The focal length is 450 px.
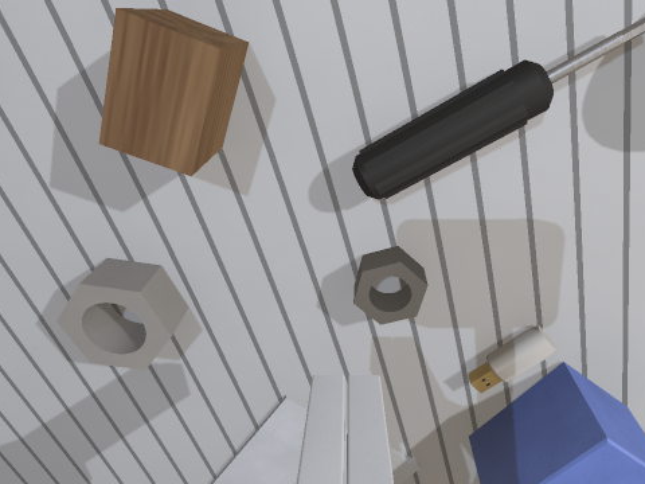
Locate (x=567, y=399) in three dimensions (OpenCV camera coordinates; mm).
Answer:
(103, 66, 183)

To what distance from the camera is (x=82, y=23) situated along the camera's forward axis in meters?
0.153

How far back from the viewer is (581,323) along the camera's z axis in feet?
0.617

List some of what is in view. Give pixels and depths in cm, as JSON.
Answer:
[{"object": "block", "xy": [169, 88], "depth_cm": 12.7}, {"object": "screwdriver", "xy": [472, 120], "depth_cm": 13.8}, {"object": "nut", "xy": [390, 301], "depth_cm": 18.3}, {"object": "tile", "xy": [282, 451], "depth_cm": 23.3}, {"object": "plug", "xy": [512, 359], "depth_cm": 18.7}]

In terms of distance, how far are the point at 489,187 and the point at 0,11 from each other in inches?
6.87

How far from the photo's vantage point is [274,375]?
0.215m

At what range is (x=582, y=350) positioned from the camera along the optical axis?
194 mm

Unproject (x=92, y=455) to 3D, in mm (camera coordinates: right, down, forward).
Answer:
(-121, 113, 249)

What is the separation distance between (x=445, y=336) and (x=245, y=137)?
0.118 m

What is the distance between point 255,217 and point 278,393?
0.092 metres

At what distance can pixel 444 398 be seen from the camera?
21.3 cm

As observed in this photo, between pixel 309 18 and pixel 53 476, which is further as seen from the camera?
pixel 53 476

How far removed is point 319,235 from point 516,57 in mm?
94

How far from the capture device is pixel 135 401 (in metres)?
0.229

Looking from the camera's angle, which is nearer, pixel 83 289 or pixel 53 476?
pixel 83 289

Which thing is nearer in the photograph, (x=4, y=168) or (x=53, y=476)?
(x=4, y=168)

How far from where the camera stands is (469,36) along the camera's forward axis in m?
0.143

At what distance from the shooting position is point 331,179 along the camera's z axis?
169 millimetres
